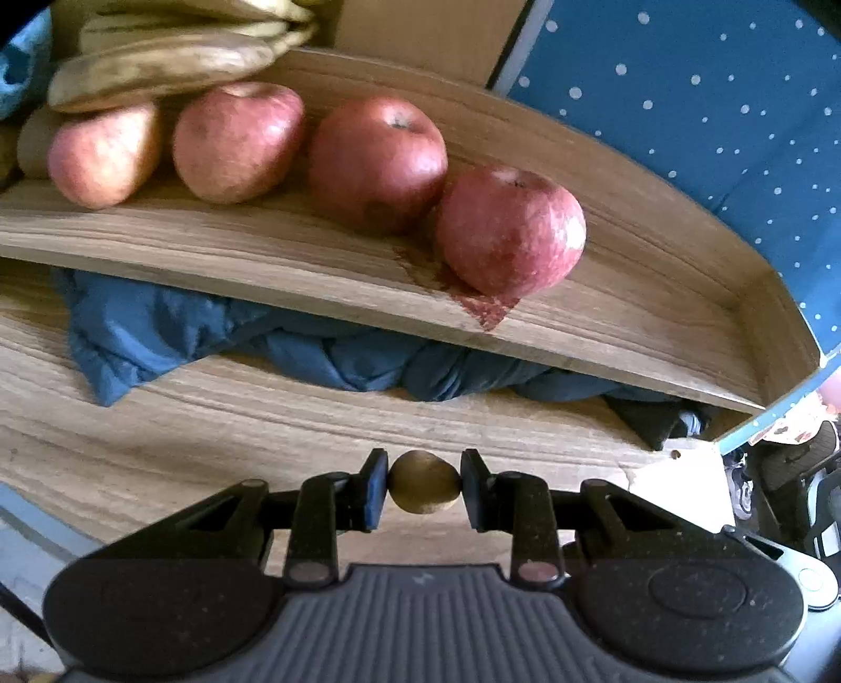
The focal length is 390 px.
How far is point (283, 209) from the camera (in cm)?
17.3
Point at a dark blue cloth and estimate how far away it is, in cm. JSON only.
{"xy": [132, 330], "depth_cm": 15.6}
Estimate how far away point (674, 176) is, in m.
0.21
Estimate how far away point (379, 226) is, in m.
0.17
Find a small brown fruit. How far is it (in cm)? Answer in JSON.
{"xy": [424, 485], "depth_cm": 14.1}
